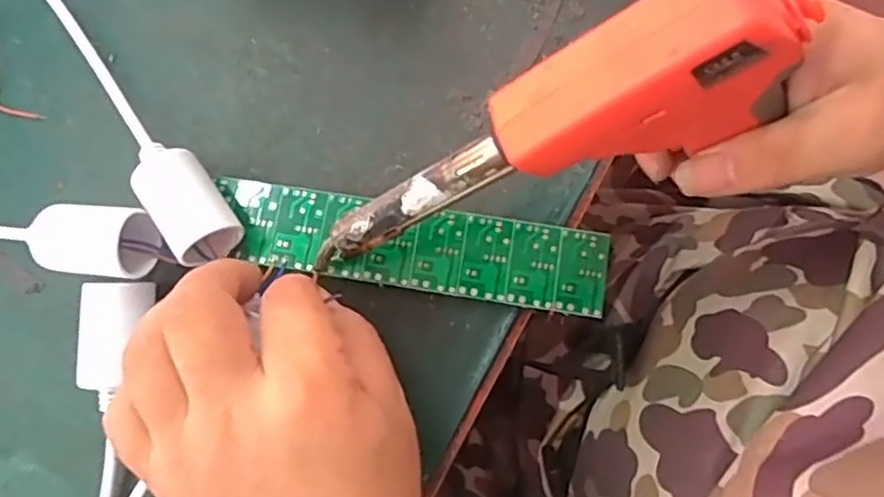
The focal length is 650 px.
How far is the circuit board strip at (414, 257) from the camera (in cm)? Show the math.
Edge pixels: (242, 222), (607, 277)
Real size ≈ 16.0 cm
Size in the image = sqrt((607 - 242)^2 + (277 - 222)^2) = 369 px
Distance from the camera = focal length * real size / size in the image = 650 * 16.0 / 369 = 28.2 cm
